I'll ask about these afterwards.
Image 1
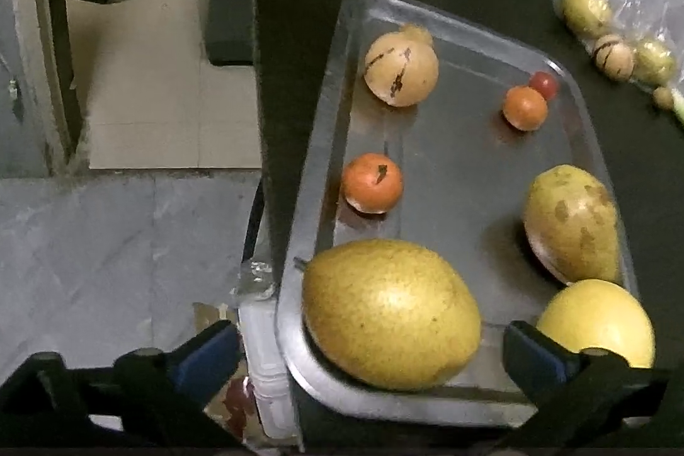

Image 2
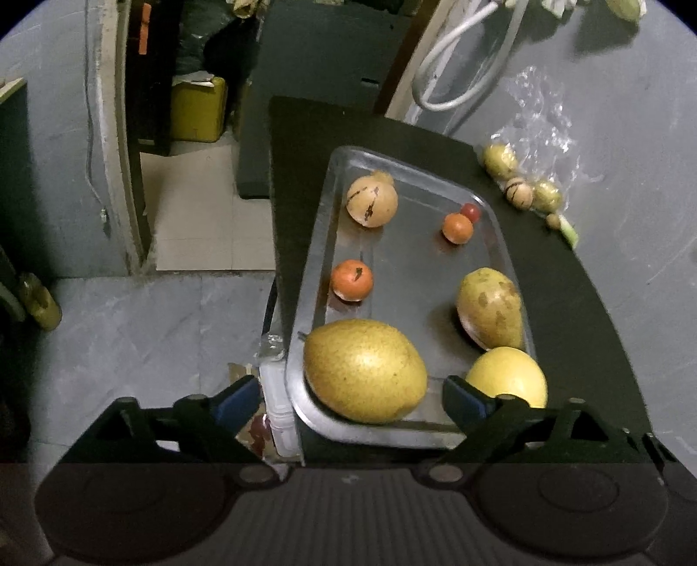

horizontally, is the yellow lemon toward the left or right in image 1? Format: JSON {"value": "right"}
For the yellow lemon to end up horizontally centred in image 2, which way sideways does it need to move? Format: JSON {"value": "left"}
